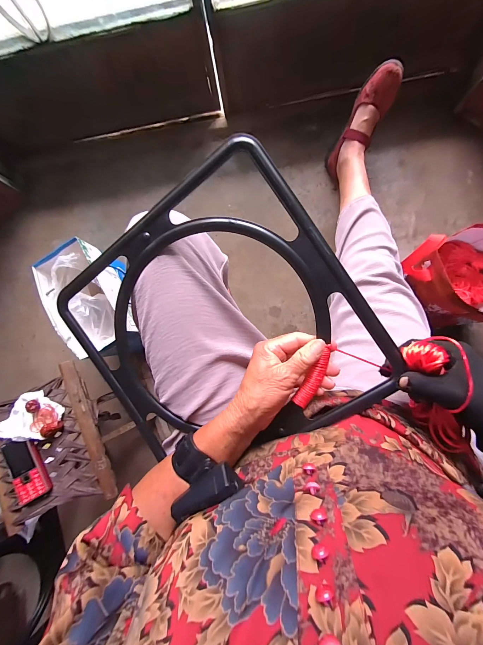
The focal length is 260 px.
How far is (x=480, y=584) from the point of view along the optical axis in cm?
15.4

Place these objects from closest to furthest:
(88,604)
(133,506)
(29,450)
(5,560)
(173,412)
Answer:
(88,604)
(133,506)
(173,412)
(29,450)
(5,560)

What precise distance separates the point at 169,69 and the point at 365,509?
1.053 metres

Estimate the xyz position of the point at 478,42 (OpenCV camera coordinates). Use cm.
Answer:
(59.6, -70.6, 66.5)

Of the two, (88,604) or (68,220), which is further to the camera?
(68,220)

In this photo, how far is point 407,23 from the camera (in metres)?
0.748

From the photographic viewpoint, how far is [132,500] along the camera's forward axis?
285mm

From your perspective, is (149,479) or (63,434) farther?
(63,434)

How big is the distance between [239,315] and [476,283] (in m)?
0.622

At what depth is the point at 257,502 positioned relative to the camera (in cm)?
22.0

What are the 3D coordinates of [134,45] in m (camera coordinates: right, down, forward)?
(-0.277, -0.719, 0.685)

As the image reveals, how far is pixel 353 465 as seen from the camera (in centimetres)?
24.1

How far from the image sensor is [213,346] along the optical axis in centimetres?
33.1

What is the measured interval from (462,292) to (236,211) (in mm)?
623

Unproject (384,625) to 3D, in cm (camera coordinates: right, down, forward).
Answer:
(7.8, 16.6, 14.5)

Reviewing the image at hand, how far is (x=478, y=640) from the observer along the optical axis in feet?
0.442

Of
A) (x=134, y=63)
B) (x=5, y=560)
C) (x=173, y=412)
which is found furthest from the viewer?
(x=5, y=560)

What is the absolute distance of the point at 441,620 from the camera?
14.2cm

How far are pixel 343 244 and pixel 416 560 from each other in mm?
574

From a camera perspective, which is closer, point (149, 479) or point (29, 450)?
point (149, 479)

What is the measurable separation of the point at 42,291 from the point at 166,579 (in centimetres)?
60.0

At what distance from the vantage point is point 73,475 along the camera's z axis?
529mm

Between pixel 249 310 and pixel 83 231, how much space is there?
63.1cm
